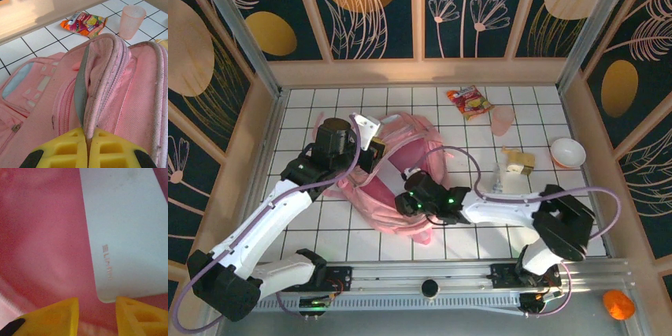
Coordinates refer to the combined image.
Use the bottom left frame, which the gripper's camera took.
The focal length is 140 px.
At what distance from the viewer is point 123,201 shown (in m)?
0.110

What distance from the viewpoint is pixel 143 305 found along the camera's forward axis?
0.236ft

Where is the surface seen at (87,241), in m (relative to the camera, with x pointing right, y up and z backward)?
(0.004, 0.010, -0.133)

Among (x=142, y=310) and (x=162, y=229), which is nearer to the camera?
(x=142, y=310)

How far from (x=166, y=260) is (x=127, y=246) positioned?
0.091 feet

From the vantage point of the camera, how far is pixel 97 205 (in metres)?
0.118

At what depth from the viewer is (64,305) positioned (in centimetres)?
7.9

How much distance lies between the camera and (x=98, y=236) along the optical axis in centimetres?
11.0

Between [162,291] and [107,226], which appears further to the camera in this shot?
[107,226]

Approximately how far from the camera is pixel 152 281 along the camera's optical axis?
0.088 metres

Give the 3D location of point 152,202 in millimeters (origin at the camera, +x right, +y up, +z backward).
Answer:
(52, 38, -102)

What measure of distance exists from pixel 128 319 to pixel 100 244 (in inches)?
2.34

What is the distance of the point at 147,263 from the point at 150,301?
33 mm

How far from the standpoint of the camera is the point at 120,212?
0.109 metres

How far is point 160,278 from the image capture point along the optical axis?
3.40 inches

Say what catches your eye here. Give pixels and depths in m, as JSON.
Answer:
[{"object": "pale blue-green pencil case", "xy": [135, 235], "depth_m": 0.100}]

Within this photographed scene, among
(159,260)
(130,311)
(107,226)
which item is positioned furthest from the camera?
(107,226)
